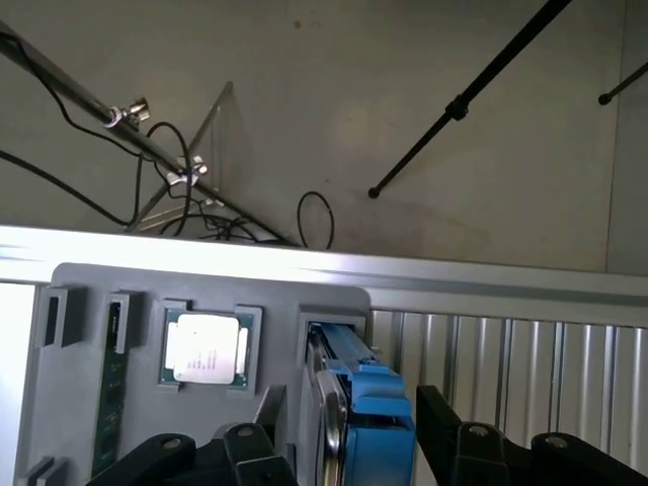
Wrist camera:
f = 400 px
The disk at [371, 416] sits 0.120 m from the camera.
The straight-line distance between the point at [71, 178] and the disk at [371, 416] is 1.179 m.
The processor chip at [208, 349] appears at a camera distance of 0.248 m.
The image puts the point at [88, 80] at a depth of 1.074 m.
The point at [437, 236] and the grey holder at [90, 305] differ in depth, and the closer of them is the grey holder at [90, 305].
